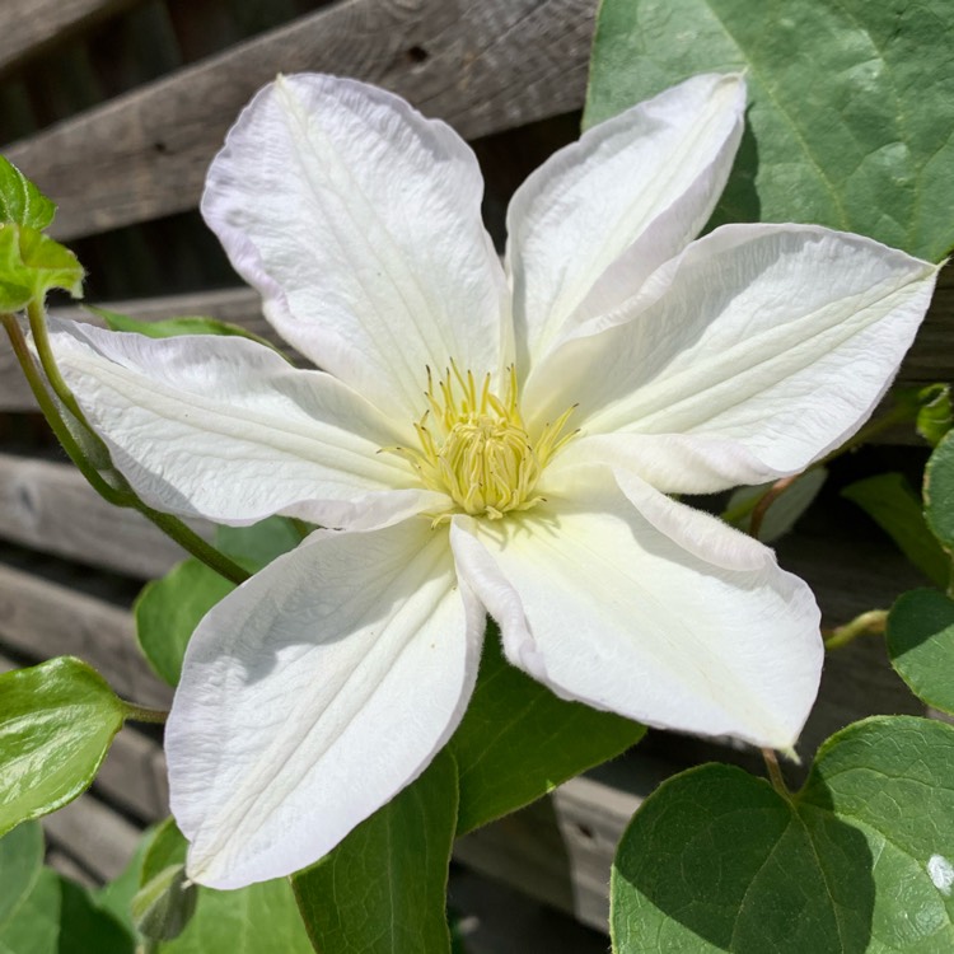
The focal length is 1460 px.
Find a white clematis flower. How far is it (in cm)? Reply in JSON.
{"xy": [486, 444], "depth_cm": 23.4}
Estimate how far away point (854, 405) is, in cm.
20.6
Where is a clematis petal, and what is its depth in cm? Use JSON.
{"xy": [747, 355], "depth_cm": 21.6}
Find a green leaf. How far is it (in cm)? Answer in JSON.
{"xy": [524, 740], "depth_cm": 24.3}
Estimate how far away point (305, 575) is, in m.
0.22
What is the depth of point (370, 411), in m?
0.24
